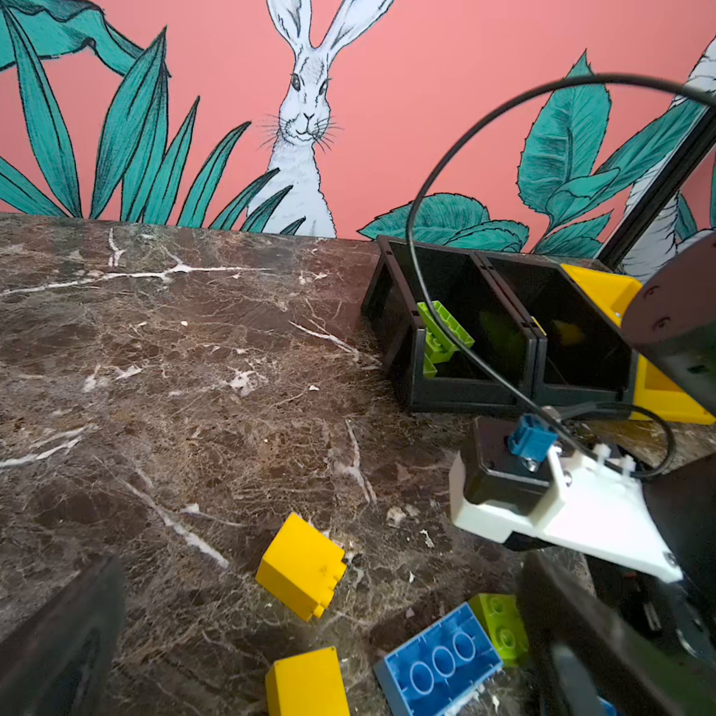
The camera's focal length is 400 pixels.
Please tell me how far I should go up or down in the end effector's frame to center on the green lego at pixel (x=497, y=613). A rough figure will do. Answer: Nudge it 16 cm down.
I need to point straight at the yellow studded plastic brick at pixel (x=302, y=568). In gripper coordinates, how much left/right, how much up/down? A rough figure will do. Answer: Go 1 cm left and 12 cm down.
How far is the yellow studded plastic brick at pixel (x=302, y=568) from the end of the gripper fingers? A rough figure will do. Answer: I estimate 15 cm.
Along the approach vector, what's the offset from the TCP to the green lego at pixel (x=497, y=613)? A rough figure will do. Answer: Something like 9 cm.
